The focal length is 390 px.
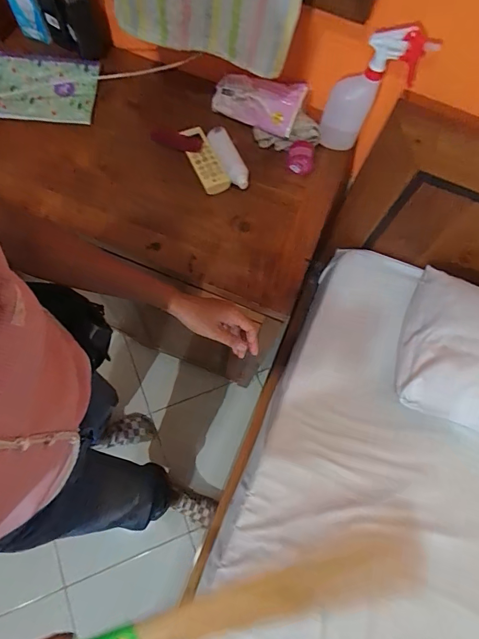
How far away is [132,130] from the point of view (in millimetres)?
794

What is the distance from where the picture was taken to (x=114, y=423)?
1.28 meters

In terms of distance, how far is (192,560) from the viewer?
1.19 m

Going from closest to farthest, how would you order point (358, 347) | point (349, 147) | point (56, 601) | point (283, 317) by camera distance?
point (283, 317)
point (349, 147)
point (358, 347)
point (56, 601)

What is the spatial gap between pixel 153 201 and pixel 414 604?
0.95 metres

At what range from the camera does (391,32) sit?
25.28 inches

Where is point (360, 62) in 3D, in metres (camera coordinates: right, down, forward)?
(0.208, -0.445, 0.700)

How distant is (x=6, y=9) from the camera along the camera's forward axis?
2.749 ft

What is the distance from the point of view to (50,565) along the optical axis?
1157mm

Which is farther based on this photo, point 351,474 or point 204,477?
point 204,477

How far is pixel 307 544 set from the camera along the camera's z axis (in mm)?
789

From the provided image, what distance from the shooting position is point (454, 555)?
32.30 inches

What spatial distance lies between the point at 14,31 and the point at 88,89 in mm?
254

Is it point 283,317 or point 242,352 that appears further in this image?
point 283,317

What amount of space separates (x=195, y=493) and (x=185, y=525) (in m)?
0.11

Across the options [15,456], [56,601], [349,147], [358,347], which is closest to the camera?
[15,456]

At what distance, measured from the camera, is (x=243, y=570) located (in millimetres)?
765

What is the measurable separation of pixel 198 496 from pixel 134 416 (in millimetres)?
333

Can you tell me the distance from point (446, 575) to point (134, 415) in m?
0.95

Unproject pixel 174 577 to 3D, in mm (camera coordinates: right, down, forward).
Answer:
(-197, 779, 1161)

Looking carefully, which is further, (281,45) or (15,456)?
(281,45)

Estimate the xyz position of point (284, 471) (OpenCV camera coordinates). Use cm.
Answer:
(9.6, 32.8, 84.6)

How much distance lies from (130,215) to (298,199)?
12.80 inches
